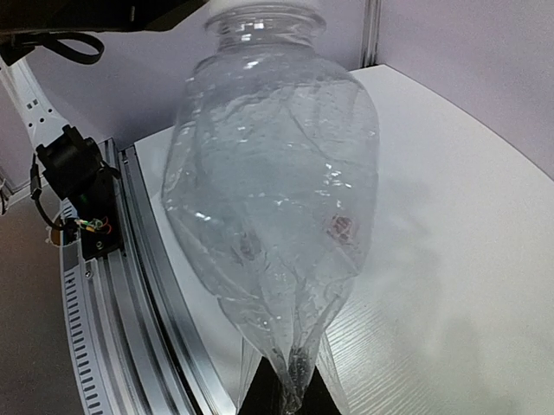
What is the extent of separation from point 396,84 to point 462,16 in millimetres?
250

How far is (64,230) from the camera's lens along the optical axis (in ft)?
1.45

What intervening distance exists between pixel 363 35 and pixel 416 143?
17.37 inches

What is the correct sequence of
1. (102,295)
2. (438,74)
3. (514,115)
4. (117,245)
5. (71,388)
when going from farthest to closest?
1. (438,74)
2. (514,115)
3. (117,245)
4. (102,295)
5. (71,388)

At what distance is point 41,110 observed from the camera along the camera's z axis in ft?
1.03

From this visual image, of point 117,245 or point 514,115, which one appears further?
point 514,115

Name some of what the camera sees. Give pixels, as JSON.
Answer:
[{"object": "held bottle", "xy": [277, 199]}]

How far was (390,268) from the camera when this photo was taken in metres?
0.35

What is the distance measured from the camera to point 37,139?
0.31m

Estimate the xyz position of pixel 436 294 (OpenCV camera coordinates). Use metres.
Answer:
(0.206, 0.107, 0.321)

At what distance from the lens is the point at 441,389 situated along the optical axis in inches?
9.67

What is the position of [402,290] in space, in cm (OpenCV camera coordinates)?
(16.2, 10.1, 33.2)

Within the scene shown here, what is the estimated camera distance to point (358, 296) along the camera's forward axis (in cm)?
33.5

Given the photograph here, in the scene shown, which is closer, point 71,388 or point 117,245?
point 71,388

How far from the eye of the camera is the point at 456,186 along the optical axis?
0.43 m

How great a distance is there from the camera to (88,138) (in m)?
0.38

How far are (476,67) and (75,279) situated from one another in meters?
0.88

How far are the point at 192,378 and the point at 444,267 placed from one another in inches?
13.31
